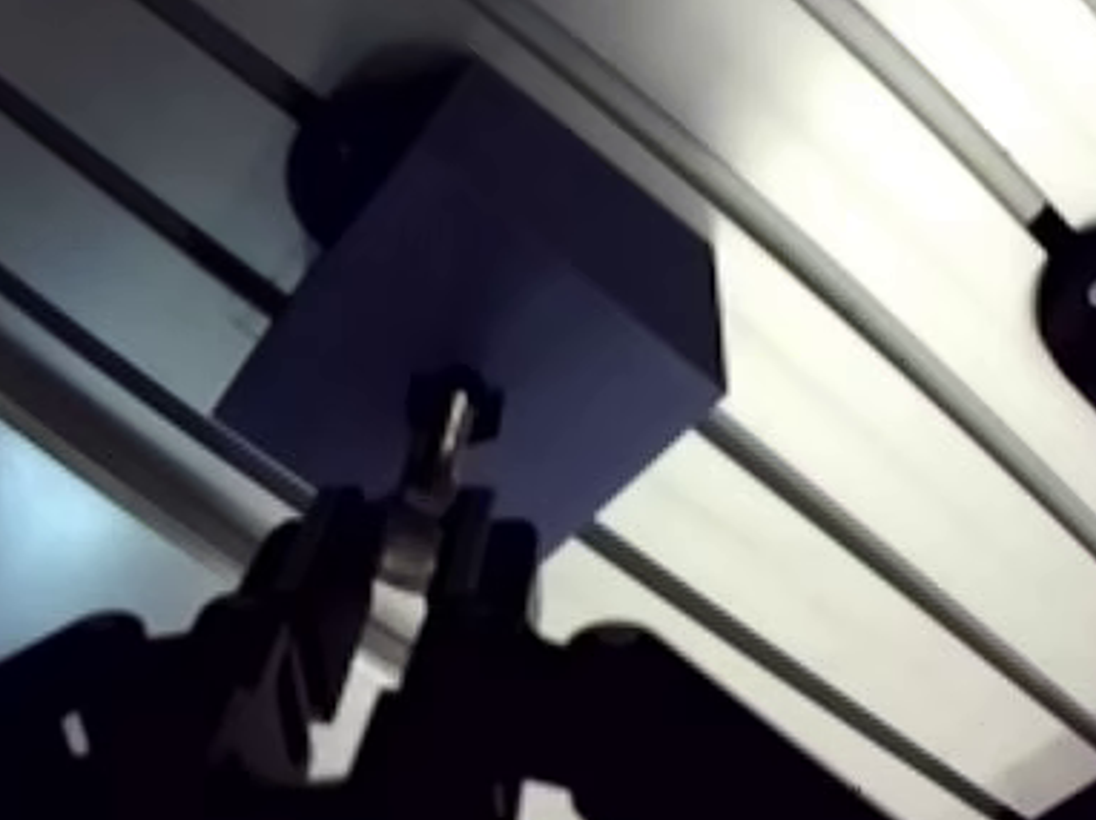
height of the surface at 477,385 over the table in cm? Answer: 7.1 cm
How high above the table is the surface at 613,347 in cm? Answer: 7.0 cm
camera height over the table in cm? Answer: 25.0 cm
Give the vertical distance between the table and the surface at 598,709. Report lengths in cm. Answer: 16.3 cm
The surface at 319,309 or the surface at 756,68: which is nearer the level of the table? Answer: the surface at 756,68
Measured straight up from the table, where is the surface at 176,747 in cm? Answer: 18.6 cm
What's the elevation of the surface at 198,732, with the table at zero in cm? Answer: 18.3 cm
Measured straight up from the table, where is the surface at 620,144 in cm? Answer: 0.0 cm
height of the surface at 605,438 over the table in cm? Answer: 7.0 cm
